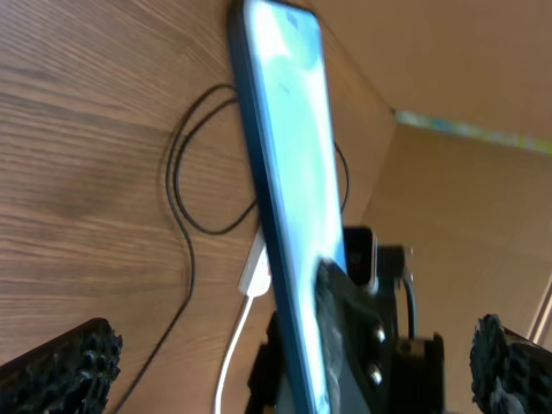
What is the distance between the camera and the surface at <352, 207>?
~89.2 cm
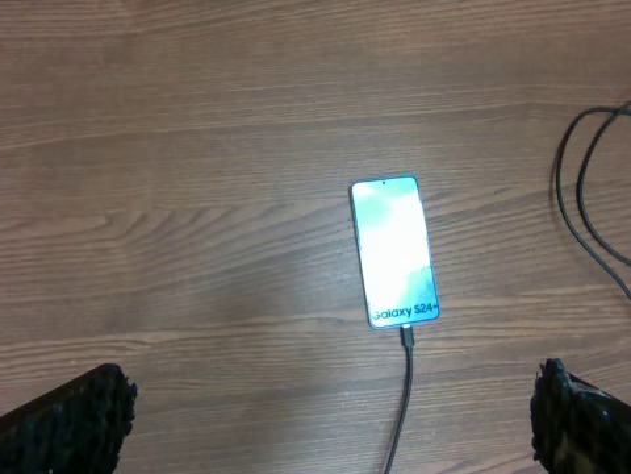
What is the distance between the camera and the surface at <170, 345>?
~43.9 cm
